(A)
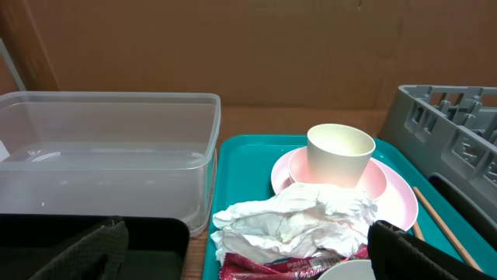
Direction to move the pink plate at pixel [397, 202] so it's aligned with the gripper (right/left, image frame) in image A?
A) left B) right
A
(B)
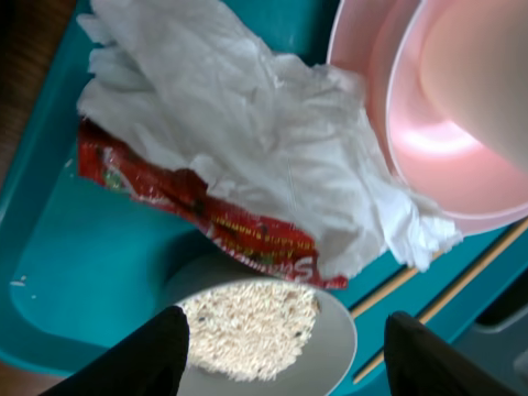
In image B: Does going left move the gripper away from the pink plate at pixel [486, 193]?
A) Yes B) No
A
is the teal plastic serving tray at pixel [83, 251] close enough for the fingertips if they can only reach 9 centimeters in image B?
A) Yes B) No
B
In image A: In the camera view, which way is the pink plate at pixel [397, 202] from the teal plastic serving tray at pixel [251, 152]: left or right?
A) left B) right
B
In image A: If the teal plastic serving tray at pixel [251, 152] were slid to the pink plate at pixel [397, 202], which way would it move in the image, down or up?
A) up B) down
B
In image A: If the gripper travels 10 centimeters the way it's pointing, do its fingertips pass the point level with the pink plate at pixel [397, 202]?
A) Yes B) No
B
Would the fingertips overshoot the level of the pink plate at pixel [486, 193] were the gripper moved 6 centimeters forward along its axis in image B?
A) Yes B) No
B
